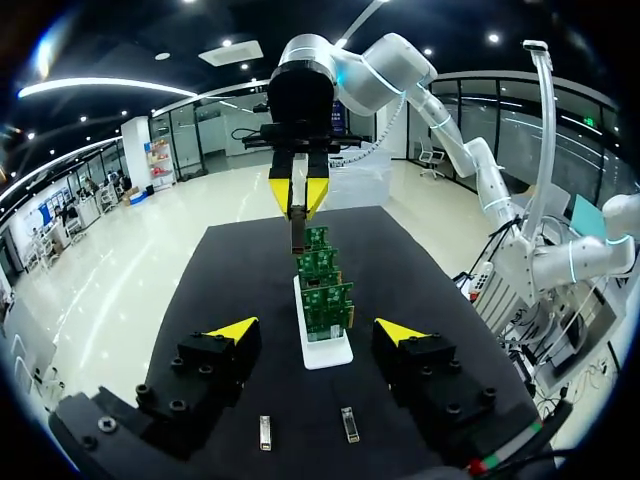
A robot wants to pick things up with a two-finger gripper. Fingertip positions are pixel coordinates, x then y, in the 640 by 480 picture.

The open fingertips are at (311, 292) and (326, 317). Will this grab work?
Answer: Yes

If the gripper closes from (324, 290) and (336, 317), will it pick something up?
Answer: Yes

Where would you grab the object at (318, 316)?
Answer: [[297, 307], [355, 297]]

